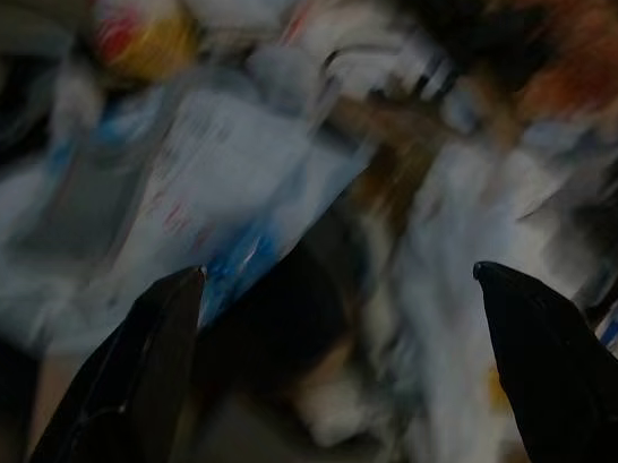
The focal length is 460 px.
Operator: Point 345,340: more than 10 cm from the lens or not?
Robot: Yes.
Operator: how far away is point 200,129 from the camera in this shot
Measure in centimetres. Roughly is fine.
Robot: Roughly 25 cm.
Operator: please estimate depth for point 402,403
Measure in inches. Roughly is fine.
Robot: Roughly 8 in.
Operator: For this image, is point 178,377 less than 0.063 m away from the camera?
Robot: No.
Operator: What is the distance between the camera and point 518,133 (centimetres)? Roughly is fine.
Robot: Roughly 39 cm.
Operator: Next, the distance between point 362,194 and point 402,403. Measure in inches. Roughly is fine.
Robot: Roughly 4 in.
